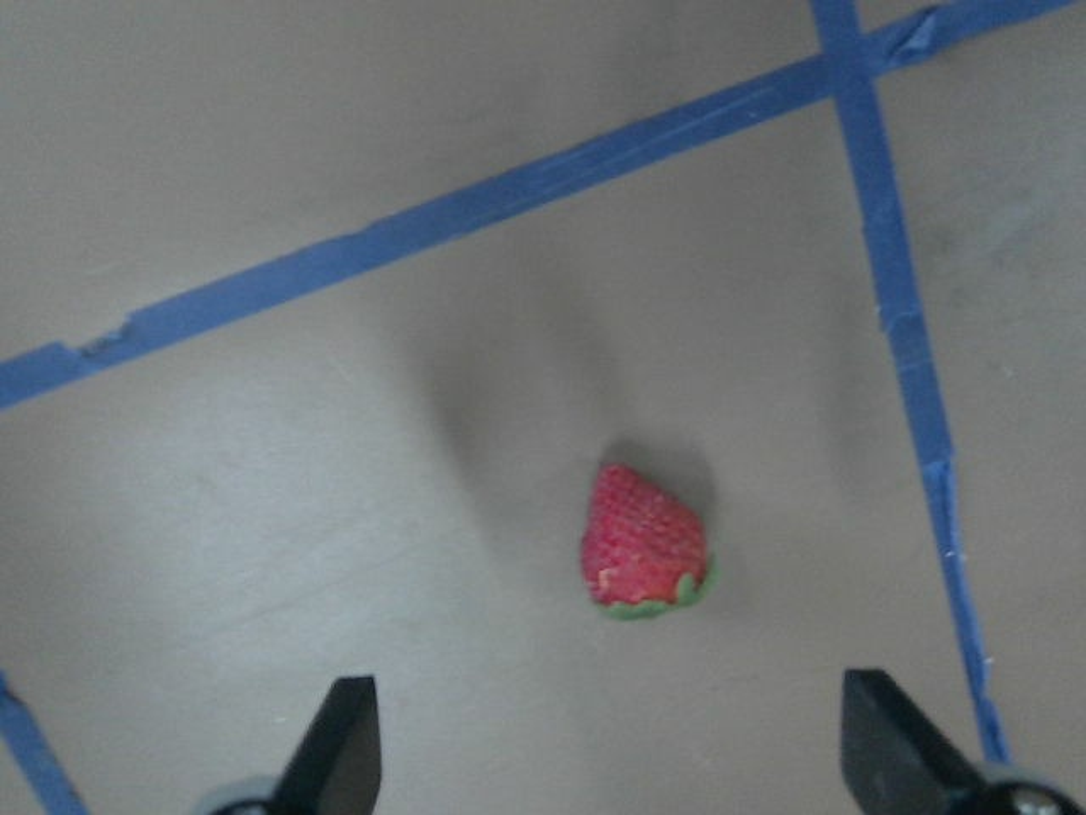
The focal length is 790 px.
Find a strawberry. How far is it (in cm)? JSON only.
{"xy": [647, 567], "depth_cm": 17.4}
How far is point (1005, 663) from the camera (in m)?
0.219
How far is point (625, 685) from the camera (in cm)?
21.1
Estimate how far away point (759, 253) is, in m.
0.190
